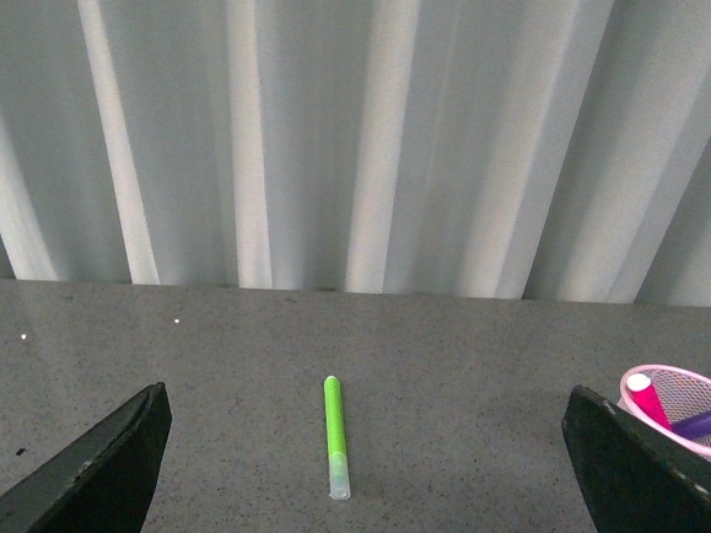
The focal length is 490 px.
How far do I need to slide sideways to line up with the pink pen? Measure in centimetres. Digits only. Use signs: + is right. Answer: 24.8
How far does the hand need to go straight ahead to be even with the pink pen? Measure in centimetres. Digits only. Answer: 22.5
